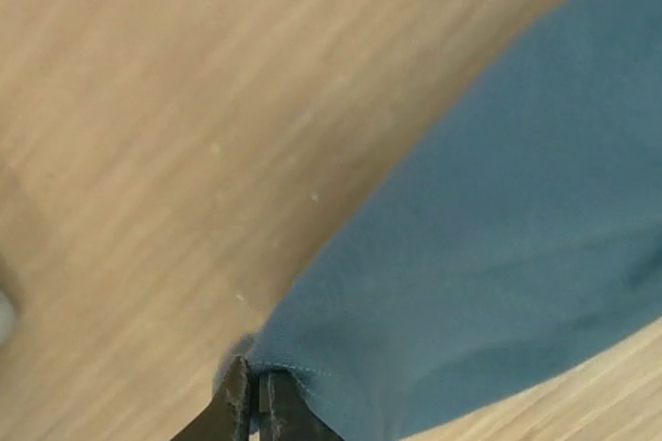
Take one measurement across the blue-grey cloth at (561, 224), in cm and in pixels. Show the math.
Real size ≈ 14.3 cm
Edges: (456, 105), (647, 322)
Size in the image = sqrt((647 - 456)^2 + (322 - 105)^2) = 289 px
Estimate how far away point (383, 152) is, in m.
0.351
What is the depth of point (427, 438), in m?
0.370
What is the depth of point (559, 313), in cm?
28.0
